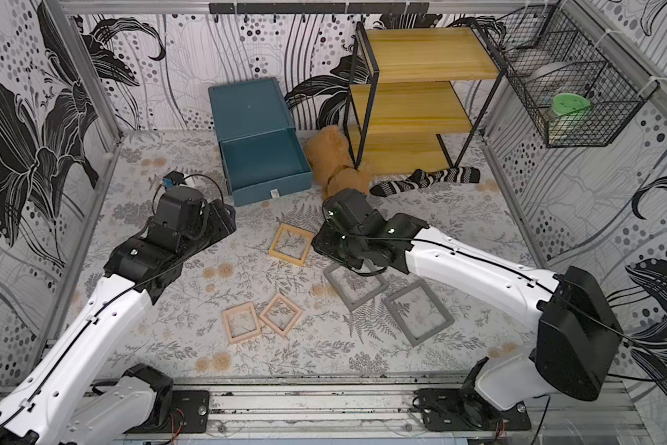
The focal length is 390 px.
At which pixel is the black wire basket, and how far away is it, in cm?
(581, 86), 90.5 cm
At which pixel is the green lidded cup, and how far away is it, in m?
(568, 118), 0.822 m
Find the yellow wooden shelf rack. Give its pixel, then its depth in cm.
(417, 99), 108.5 cm
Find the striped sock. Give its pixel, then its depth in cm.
(417, 178), 109.9 cm
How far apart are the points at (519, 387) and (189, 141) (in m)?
0.99
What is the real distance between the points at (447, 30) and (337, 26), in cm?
28.7
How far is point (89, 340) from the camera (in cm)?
44.7
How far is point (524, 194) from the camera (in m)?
1.11
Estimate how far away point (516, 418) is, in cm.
73.9
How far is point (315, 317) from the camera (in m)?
0.87
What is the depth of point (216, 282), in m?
0.93
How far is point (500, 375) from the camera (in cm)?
58.2
